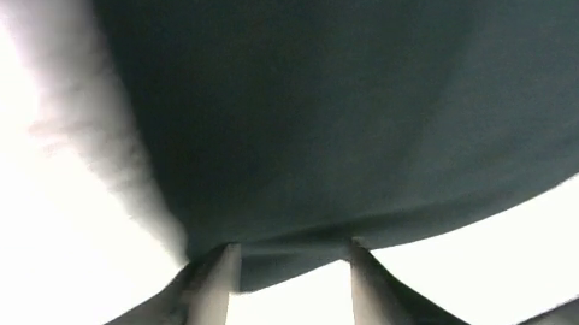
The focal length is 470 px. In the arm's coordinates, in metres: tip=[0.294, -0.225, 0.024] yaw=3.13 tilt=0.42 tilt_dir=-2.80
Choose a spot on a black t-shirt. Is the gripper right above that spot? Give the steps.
Black t-shirt: at (379, 74)
Going straight down, the gripper lands at: (273, 228)
Error right in the picture ≈ 0.030 m
Error up in the picture ≈ 0.053 m
Picture right, in the arm's axes = (cos(yaw), sin(yaw)) = (cos(3.13), sin(3.13)) = (-1.000, 0.012)
Picture up, in the arm's axes = (-sin(yaw), cos(yaw)) = (-0.012, -1.000)
Move = error right × picture right + error up × picture up = 0.030 × (-1.000, 0.012) + 0.053 × (-0.012, -1.000) = (-0.031, -0.053) m
New position = tip + move = (0.294, -0.225) + (-0.031, -0.053) = (0.263, -0.278) m
Distance to move = √((-0.031)² + (-0.053)²) = 0.061 m
Lined up (within 0.02 m)? 0.061 ≥ 0.02, so no
